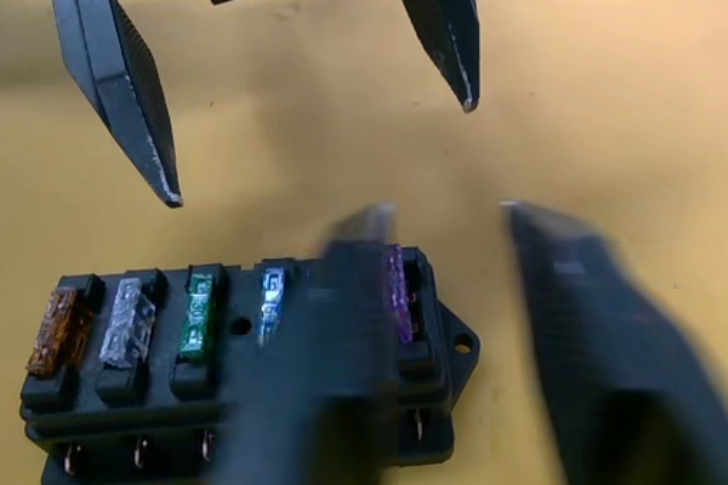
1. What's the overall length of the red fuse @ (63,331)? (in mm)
18 mm.
